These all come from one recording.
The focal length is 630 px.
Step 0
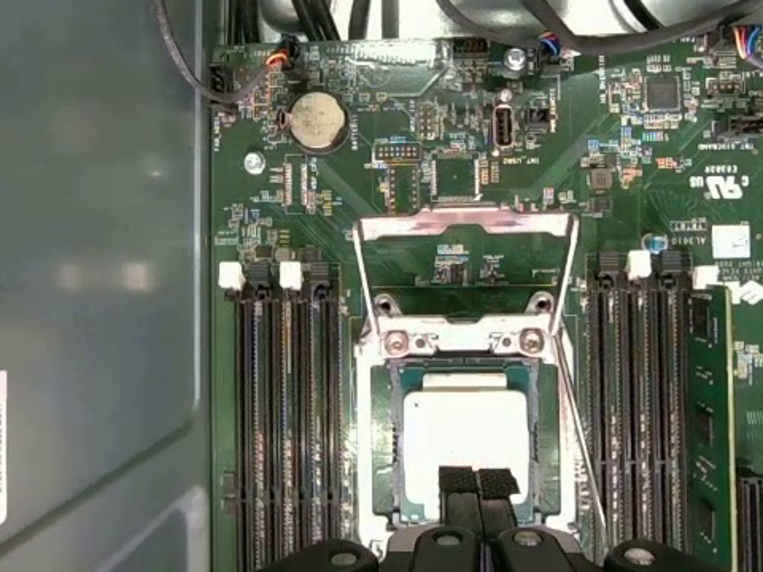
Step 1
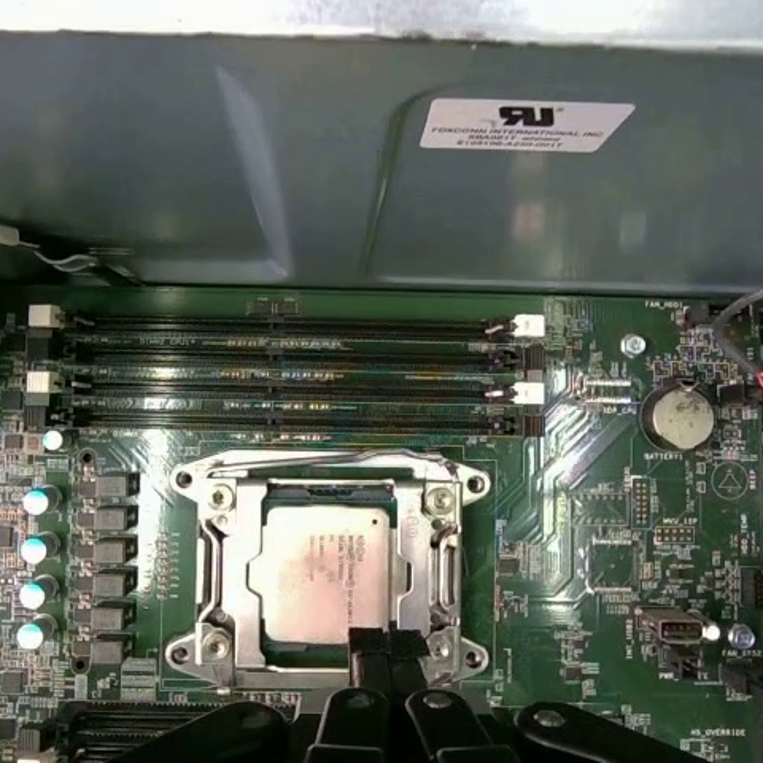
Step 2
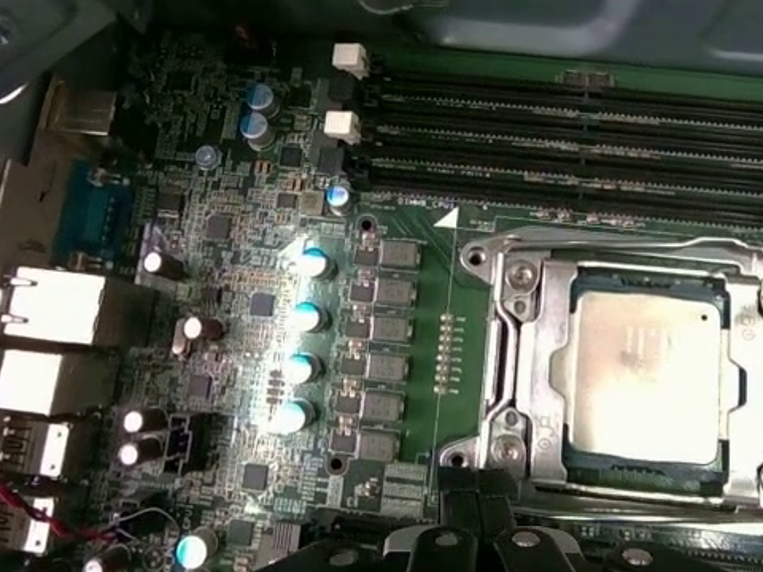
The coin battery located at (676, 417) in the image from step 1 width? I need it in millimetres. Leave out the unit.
23
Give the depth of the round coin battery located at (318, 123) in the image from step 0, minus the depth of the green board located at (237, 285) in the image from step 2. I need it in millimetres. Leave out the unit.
42
